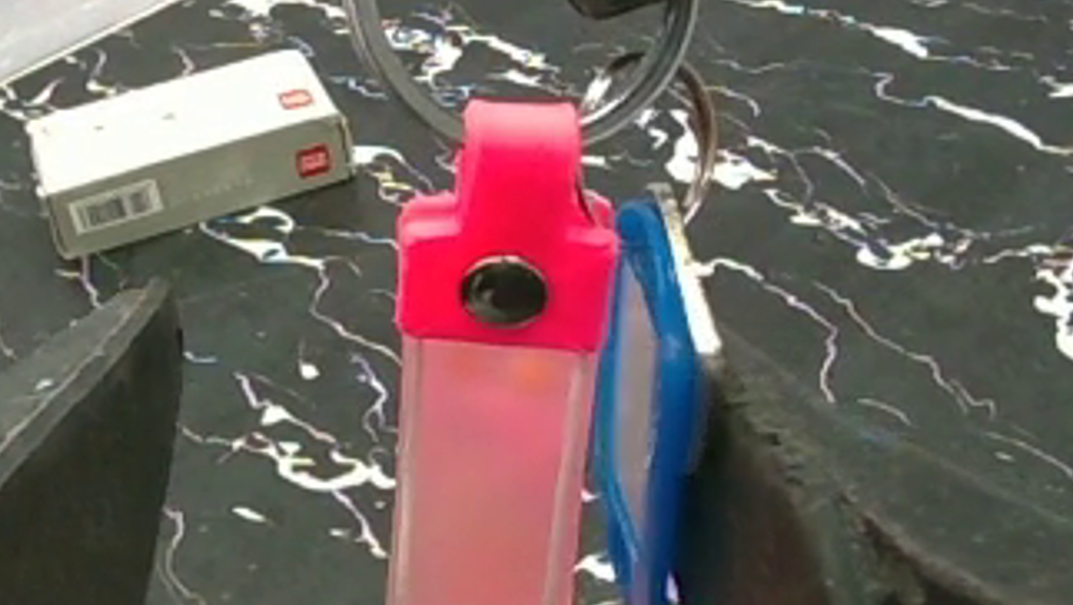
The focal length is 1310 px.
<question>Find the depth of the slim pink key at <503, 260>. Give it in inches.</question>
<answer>4.3 inches.</answer>
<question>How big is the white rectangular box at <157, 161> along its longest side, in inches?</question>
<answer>4.3 inches.</answer>
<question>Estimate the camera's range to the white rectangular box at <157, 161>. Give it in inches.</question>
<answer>18.6 inches.</answer>
